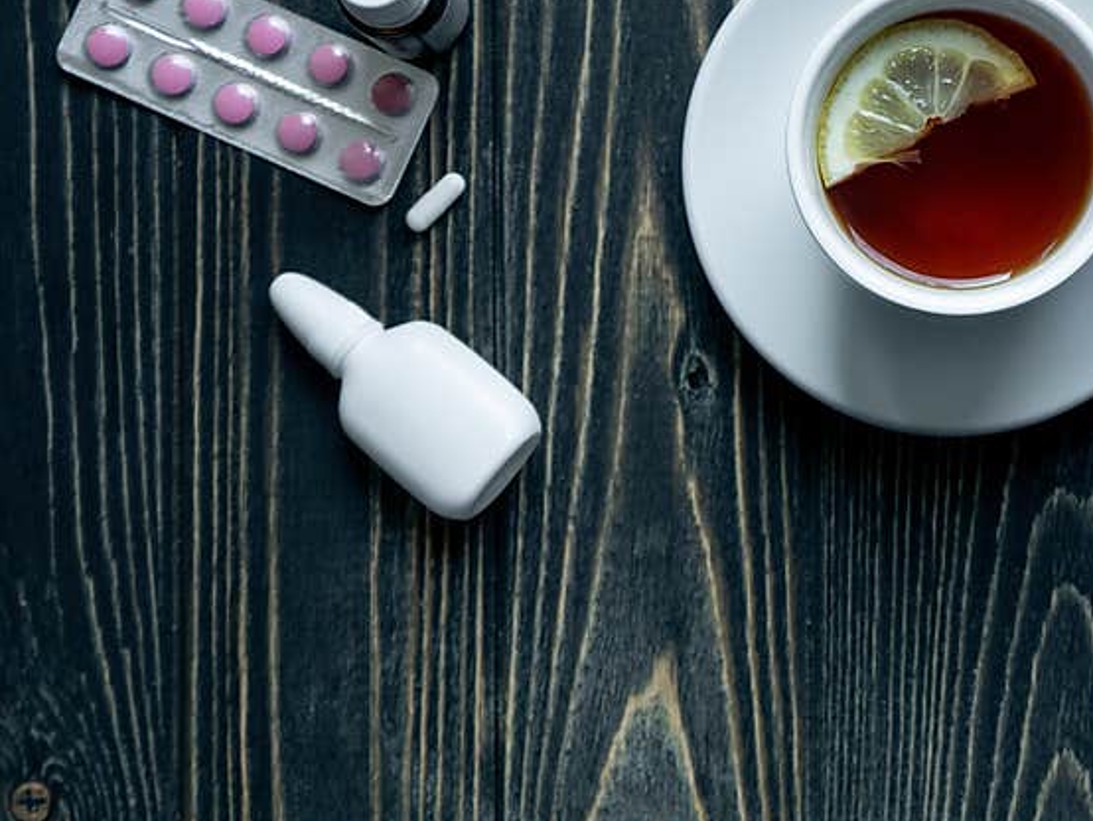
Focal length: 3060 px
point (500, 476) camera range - 82.8 centimetres
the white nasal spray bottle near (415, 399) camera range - 82.2 centimetres
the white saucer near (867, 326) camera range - 81.4 centimetres
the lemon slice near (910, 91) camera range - 80.0 centimetres
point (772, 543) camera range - 84.8 centimetres
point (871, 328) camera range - 81.4 centimetres
